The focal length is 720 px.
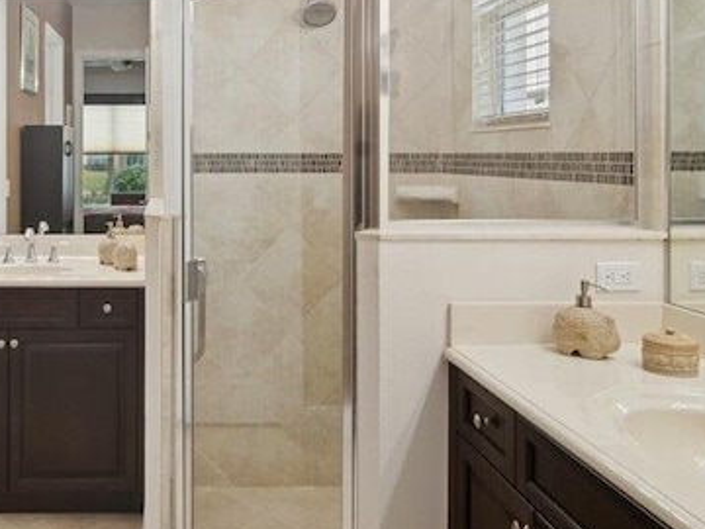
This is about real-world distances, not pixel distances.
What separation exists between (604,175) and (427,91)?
1.82 feet

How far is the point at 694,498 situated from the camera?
1.11 meters

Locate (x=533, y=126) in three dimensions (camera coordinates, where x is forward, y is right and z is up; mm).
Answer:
(2391, 577, 452)

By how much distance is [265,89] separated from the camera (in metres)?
2.35

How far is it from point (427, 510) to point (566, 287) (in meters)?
0.69

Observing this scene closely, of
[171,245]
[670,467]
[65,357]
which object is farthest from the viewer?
[65,357]

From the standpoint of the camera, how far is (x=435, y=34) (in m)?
2.26

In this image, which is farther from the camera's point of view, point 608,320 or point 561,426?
point 608,320

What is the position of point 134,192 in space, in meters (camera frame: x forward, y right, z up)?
(3.22, -1.02, 0.33)

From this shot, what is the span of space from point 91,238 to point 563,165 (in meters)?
2.11

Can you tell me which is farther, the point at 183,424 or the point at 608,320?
the point at 183,424

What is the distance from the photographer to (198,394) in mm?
2383

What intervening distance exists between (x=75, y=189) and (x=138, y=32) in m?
0.79

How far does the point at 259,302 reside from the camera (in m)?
2.40

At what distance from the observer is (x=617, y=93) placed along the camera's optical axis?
2.12 meters

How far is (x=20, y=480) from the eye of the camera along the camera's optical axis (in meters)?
2.72

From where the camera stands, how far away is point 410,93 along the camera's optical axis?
2.04m

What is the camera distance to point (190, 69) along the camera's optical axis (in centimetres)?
224

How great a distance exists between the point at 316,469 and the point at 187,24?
1.46m

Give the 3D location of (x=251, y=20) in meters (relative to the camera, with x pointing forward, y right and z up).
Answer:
(2.24, -0.33, 0.79)

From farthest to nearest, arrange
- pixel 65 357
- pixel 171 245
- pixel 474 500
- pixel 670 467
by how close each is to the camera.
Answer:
pixel 65 357 > pixel 171 245 > pixel 474 500 > pixel 670 467

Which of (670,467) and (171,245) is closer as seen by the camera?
(670,467)

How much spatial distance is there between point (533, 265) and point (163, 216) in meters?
1.12
